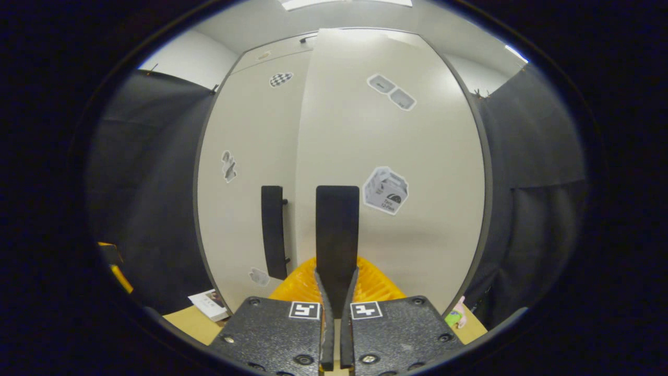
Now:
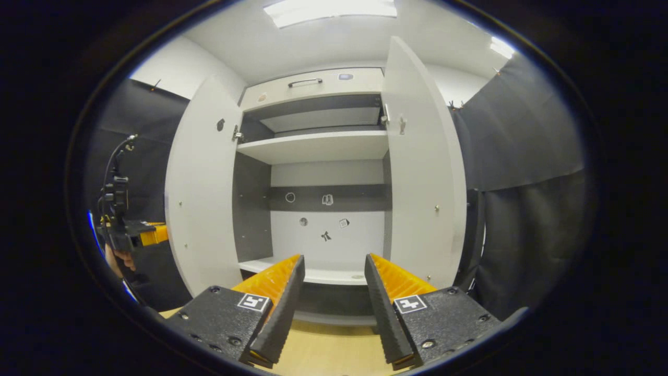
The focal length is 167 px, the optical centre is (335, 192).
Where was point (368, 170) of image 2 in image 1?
hidden
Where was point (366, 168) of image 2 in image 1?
hidden
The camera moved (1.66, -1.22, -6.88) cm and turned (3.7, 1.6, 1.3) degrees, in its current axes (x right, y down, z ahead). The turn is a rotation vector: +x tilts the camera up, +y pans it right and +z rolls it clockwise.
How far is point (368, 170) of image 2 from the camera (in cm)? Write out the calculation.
In image 1: hidden, so can't triangulate
Depth ≈ 30.5 cm
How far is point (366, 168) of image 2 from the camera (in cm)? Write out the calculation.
In image 1: hidden, so can't triangulate
Depth ≈ 30.6 cm
